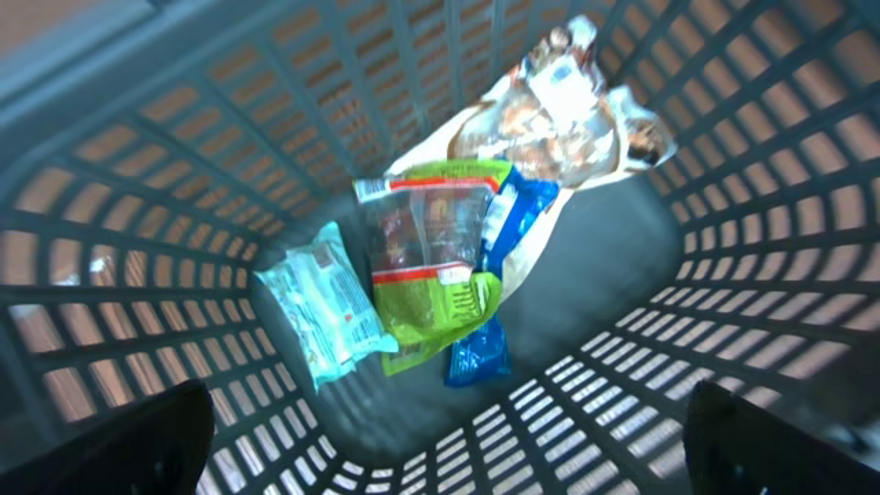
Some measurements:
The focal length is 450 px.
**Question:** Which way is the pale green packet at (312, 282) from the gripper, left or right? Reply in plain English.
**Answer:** That's left.

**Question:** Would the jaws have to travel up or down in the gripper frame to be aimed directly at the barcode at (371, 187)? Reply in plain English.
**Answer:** In the gripper's frame, pointing straight at the barcode at (371, 187) requires the gripper to move down.

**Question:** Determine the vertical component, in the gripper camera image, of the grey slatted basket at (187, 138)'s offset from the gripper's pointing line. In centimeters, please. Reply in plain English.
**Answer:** Looks like 1.9 centimetres up.

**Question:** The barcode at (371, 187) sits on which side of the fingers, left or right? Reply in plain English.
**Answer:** Going by the photo, left.

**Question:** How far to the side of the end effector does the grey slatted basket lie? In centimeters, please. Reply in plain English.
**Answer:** It's 14.0 centimetres to the left.

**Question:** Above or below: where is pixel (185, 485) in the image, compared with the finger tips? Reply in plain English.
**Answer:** Pixel (185, 485) appears below the finger tips in the image.

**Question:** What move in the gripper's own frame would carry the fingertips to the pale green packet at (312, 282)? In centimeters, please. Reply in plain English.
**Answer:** Move 10.9 centimetres to the left, 12.1 centimetres down and 25.7 centimetres forward.

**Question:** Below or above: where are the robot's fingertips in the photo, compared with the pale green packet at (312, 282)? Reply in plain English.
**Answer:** The robot's fingertips appear below the pale green packet at (312, 282) in the photo.

